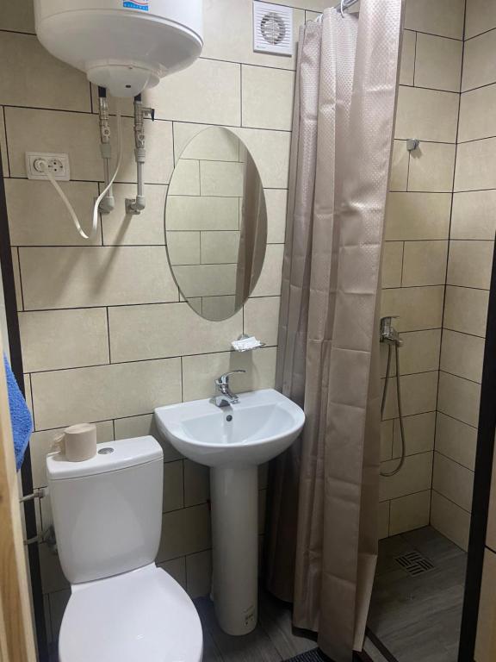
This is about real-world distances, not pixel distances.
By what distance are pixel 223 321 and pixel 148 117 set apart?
2.57 feet

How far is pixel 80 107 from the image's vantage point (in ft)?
5.26

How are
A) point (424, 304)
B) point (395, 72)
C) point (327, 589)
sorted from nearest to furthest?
point (395, 72) < point (327, 589) < point (424, 304)

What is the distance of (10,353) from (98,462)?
45 cm

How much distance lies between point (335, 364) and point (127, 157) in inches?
39.6

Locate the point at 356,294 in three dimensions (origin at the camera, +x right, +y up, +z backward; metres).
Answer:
(0.36, 0.12, -1.66)

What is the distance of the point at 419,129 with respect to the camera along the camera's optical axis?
220 centimetres

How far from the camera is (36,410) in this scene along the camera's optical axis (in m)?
1.71

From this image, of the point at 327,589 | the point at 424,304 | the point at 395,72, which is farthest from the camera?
the point at 424,304

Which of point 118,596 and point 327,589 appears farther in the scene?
point 327,589

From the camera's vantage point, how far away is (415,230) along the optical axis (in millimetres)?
2289

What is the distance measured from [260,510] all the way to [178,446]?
0.75 meters

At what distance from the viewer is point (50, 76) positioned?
1.55 meters

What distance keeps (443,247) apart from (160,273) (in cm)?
138

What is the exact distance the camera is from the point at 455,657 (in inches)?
72.4

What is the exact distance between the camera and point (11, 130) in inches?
60.1

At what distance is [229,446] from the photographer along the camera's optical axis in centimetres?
160

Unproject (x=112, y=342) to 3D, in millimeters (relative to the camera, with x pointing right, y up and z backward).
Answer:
(-487, -42, -1788)

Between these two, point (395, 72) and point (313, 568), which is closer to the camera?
point (395, 72)

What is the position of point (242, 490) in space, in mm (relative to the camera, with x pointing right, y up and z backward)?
(-21, -589, -1847)

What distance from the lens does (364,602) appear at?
189cm

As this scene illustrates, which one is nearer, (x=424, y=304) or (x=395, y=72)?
(x=395, y=72)

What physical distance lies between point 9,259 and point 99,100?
58cm
